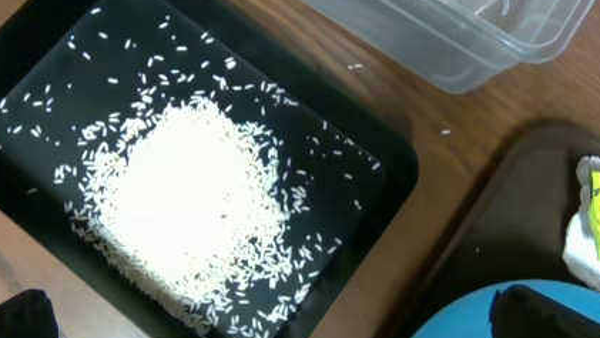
[request] the depth at the spot at column 576, row 144?
[reply] 34.5 cm
[request] depth from camera for the spot at column 33, row 303
[reply] 8.9 cm
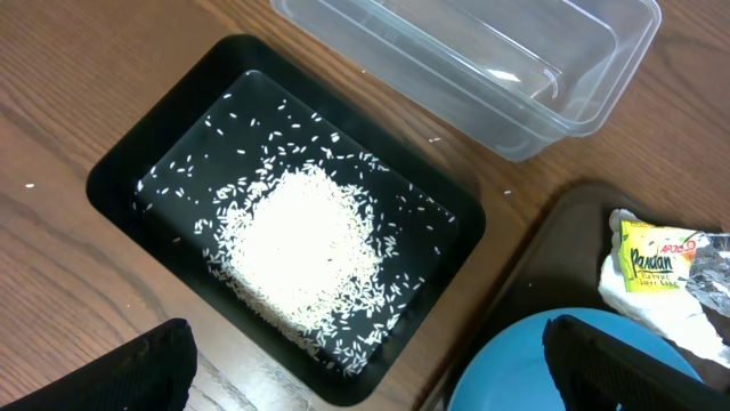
[request] the depth at the spot at column 294, row 353?
[reply] 29.4 cm
[request] depth from camera for the spot at column 180, row 313
[reply] 30.2 cm
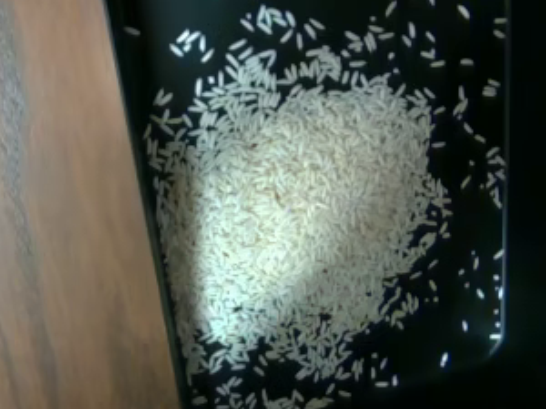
[request] the depth at the spot at column 275, row 339?
[reply] 27.5 cm
[request] depth from camera for the spot at column 315, row 155
[reply] 25.9 cm
